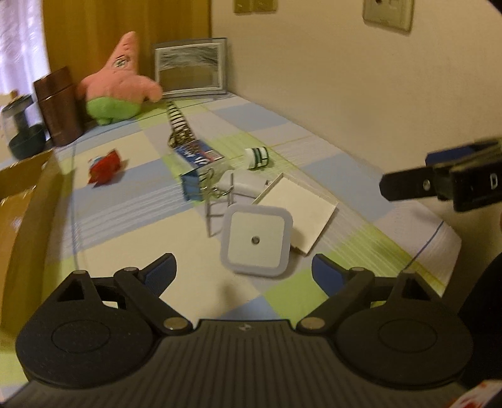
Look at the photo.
Which one is deeper in the image, the blue binder clip or the blue card pack? Reply in plain English.
Between the blue binder clip and the blue card pack, the one that lies farther from the camera is the blue card pack.
Which is farther away in this picture, the white flat box or the white square night light? Reply in plain English.
Between the white flat box and the white square night light, the one lying at greater depth is the white flat box.
I'm curious how wide the green-striped white roll is. Give it in centimetres. Reply in plain English.
The real width of the green-striped white roll is roughly 3.5 cm.
Checking: how far is the metal spring from my camera right now? Give it in centimetres. Reply in plain English.
The z-distance from the camera to the metal spring is 34.7 cm.
